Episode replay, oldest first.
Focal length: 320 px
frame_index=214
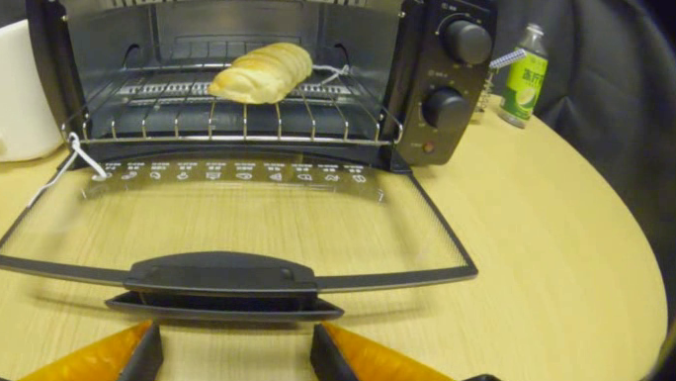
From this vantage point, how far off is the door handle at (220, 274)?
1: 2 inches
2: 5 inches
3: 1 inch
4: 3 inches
2
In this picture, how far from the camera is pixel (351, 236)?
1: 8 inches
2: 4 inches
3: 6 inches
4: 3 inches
1
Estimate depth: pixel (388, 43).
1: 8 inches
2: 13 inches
1
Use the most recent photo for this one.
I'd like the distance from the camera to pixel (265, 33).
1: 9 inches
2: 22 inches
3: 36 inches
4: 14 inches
4
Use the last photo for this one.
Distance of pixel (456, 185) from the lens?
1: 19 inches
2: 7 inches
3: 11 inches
3
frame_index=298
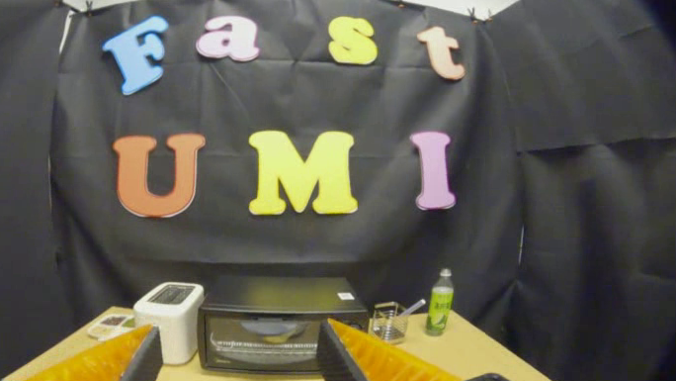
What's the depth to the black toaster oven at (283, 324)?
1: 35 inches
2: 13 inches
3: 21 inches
3
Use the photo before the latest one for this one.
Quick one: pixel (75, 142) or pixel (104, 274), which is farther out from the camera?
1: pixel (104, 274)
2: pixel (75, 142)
2
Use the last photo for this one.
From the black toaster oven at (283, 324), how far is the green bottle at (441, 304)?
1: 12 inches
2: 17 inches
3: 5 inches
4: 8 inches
2
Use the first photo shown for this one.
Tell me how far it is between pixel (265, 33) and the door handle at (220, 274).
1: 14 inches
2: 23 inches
1
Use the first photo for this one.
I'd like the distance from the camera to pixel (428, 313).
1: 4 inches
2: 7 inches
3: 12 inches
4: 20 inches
2
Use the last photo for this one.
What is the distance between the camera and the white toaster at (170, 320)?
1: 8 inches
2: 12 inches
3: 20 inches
3
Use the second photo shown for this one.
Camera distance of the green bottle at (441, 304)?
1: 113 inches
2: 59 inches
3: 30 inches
3
